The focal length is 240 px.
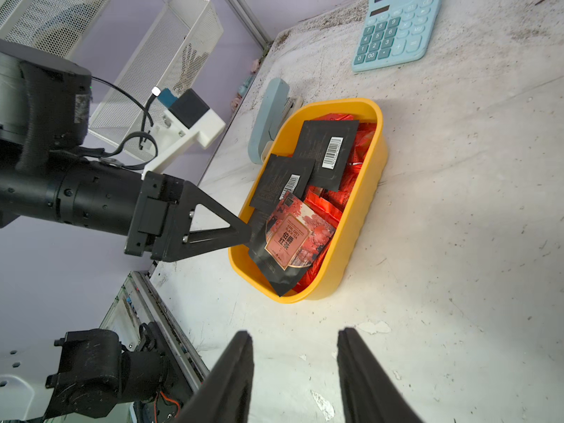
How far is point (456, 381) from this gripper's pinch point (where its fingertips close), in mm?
185

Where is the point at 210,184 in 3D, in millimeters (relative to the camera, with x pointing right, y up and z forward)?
(-169, 61, 576)

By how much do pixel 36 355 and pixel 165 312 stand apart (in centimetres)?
19.4

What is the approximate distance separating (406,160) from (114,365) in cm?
46.0

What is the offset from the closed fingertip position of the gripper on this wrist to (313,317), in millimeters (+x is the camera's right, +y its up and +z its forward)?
(33, -70, 191)

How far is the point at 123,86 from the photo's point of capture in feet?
1.701

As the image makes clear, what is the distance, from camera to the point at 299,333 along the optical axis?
0.291m

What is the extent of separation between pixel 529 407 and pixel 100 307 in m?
0.790

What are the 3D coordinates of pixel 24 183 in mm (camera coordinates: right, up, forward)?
(-191, 20, 186)

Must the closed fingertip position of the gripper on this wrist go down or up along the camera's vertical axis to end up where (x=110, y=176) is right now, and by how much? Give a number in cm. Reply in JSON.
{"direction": "up", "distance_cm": 7.7}

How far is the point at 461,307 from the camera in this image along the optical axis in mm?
203

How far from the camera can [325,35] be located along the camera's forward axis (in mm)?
512

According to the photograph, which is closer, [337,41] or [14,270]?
[337,41]

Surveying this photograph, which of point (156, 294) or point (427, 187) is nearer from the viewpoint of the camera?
point (427, 187)

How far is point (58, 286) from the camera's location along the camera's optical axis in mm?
563

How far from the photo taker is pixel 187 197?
0.688 feet

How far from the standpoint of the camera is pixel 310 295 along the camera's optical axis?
0.243 m

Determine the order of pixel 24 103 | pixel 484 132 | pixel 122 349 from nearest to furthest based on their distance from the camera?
pixel 24 103, pixel 484 132, pixel 122 349

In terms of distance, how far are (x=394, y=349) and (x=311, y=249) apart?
11.8 cm

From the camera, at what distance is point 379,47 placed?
1.210 feet

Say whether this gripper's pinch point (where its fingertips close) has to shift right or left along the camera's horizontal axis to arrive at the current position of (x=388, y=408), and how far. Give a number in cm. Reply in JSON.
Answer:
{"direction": "right", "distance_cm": 2.3}

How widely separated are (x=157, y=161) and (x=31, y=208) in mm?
94

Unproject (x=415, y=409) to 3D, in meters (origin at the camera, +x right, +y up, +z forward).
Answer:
(0.114, -0.156, 0.199)

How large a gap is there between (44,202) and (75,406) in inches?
10.59

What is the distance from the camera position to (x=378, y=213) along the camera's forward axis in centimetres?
28.5

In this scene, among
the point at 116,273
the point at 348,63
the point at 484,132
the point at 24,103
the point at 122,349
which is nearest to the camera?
the point at 24,103
